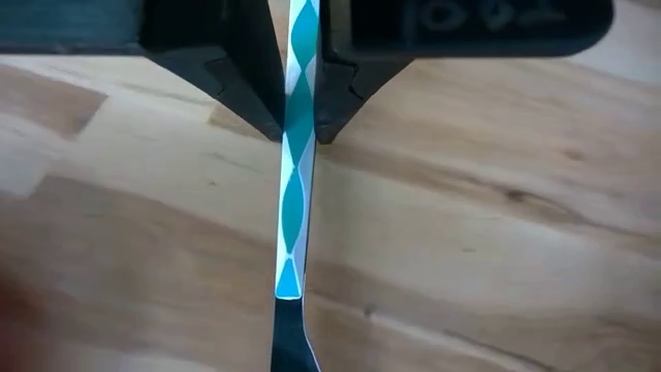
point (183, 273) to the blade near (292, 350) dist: 3.9cm.
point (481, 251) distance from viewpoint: 10.2cm.
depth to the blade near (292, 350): 8.7cm.
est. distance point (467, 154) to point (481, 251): 3.5cm.
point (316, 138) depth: 10.6cm.
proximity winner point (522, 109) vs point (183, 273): Point (183, 273).
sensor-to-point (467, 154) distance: 11.7cm.
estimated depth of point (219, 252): 10.1cm.
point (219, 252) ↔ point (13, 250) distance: 6.2cm.
